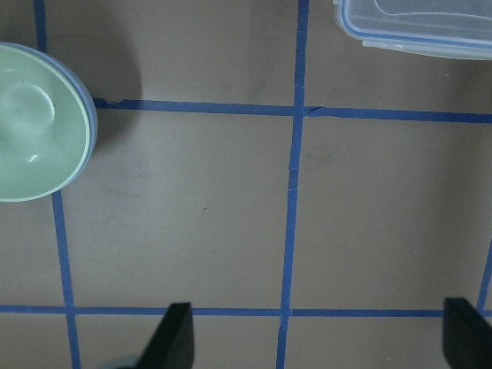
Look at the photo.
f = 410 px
<question>How far ahead, along the approach direction, is the green bowl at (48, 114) from the gripper fingers? In centimeters, please.</question>
<answer>24.7 cm</answer>
<question>you need to point at the green bowl - up or down in your camera picture?</question>
<answer>Up</answer>
<question>State whether the green bowl appears left or right of the gripper.</question>
<answer>Left</answer>
